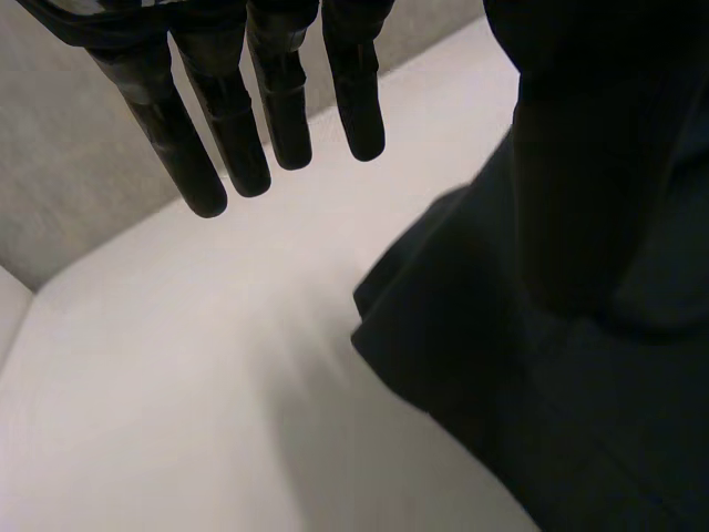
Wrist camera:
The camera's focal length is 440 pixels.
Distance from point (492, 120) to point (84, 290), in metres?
That's roughly 0.501 metres.
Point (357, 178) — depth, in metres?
About 0.429 metres.
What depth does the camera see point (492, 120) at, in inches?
Roughly 15.9 inches from the viewpoint.
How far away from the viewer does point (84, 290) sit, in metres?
That's 0.525 metres.
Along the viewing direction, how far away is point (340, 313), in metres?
Around 0.287 metres.
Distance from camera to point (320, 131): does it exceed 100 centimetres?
Nope
